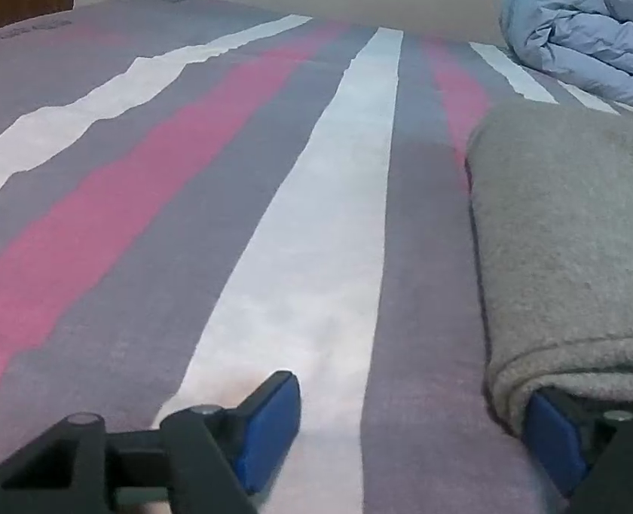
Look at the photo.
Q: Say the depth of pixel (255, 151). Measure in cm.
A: 33.0cm
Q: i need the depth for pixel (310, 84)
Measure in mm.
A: 496mm
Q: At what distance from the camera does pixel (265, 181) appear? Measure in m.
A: 0.290m
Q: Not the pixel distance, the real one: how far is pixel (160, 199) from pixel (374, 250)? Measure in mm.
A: 105mm
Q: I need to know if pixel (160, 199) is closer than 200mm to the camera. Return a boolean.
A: False
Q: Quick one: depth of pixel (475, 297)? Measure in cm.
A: 20.8cm
